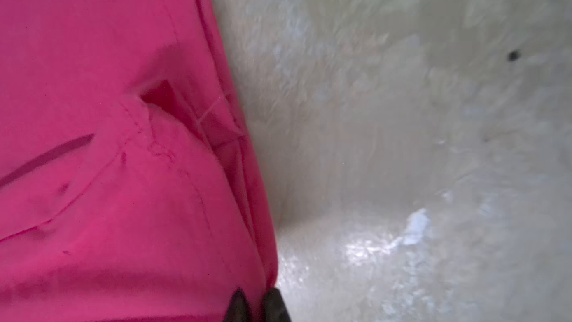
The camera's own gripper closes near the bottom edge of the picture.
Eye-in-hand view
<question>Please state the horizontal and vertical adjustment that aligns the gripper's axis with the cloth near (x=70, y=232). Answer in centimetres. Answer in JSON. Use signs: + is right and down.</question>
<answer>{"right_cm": -8.4, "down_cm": -0.1}</answer>
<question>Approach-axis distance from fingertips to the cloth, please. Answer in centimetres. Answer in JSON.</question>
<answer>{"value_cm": 3.8}</answer>
